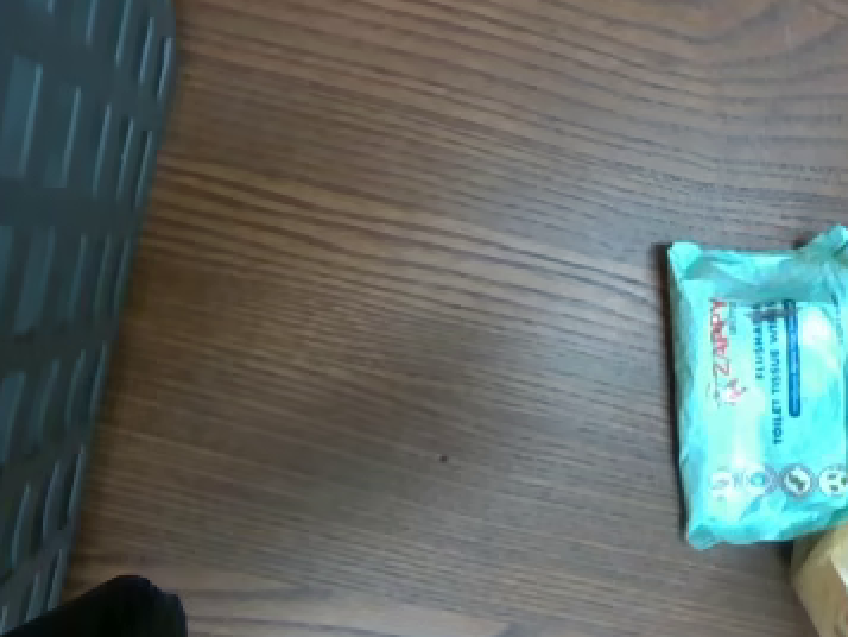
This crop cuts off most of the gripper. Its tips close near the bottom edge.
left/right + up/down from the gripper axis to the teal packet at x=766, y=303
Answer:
It's 8.9 centimetres right and 4.5 centimetres down in the gripper's frame.
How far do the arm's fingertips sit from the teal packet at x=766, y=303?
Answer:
Close to 23.5 centimetres.
